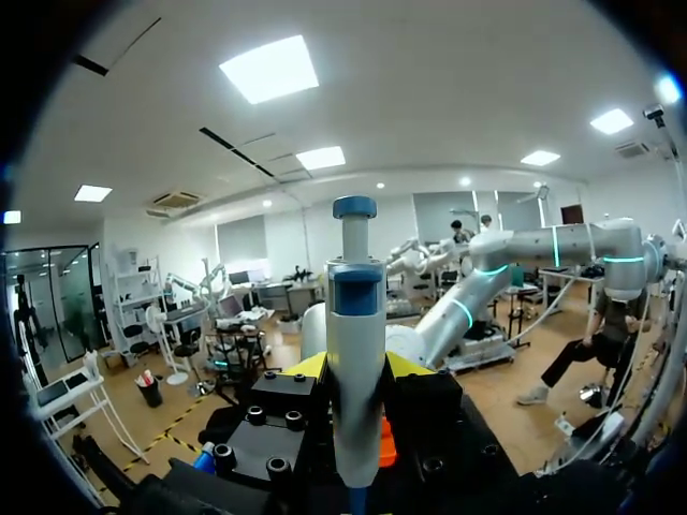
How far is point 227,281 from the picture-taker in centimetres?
306.0

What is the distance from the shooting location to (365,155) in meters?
2.997

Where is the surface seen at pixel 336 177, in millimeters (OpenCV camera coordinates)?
(-296, -1531, 3603)

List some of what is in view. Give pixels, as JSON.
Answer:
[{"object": "white pipette", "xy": [354, 355]}]

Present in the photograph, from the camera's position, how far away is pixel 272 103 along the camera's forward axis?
148.1 cm

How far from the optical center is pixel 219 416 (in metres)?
1.029

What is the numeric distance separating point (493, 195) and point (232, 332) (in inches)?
248.17

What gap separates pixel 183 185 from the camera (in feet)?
8.261

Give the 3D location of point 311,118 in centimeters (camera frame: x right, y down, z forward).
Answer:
(-41.9, -148.9, 187.3)

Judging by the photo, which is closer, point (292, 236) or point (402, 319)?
point (402, 319)

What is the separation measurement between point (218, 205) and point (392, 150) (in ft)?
10.677

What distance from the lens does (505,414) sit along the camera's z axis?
1151 millimetres

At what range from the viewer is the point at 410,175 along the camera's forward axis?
3763 millimetres

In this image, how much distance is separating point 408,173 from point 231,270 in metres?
4.849

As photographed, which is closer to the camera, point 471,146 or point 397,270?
point 397,270

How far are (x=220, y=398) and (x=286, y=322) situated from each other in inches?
76.66

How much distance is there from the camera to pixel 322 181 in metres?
3.653

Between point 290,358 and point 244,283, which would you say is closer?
point 290,358
